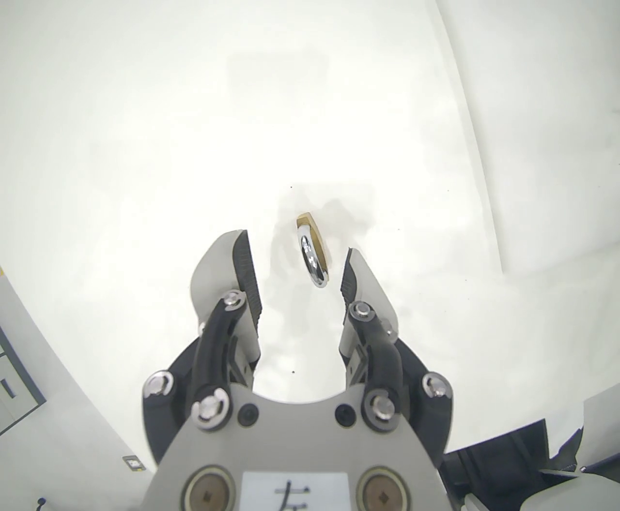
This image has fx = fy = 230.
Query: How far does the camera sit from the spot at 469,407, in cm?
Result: I'd estimate 21 cm.
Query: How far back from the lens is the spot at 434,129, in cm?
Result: Around 15 cm.
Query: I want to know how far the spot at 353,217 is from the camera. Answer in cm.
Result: The depth is 17 cm.
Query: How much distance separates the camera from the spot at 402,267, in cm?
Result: It's about 18 cm away.
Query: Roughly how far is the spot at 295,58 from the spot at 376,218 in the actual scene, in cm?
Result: approx 12 cm
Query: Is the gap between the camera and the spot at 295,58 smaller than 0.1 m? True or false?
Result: false
